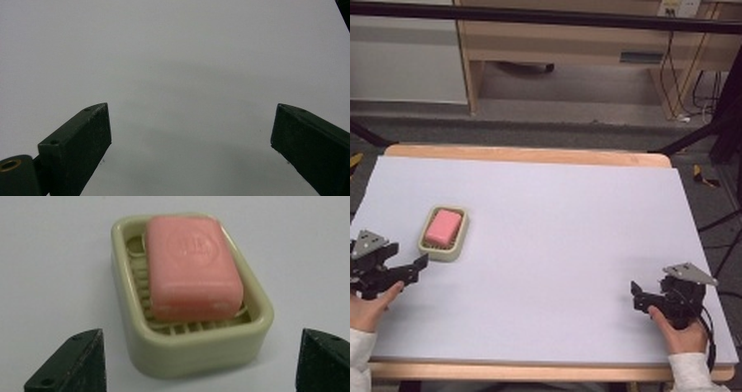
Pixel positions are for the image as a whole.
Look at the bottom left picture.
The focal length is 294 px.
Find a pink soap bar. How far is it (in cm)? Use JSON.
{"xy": [191, 264], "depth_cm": 17.0}
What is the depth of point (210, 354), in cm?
16.7
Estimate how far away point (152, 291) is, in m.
0.166
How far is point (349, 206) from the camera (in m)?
0.326
